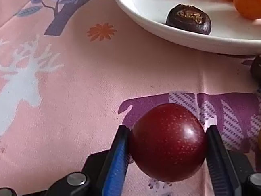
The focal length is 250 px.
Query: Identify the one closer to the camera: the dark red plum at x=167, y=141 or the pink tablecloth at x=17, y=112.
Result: The dark red plum is nearer the lens.
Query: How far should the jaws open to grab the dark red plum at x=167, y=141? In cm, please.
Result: Something like 3 cm.
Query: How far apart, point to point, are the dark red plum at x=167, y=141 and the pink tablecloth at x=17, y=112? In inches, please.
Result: Roughly 6 in in a straight line.
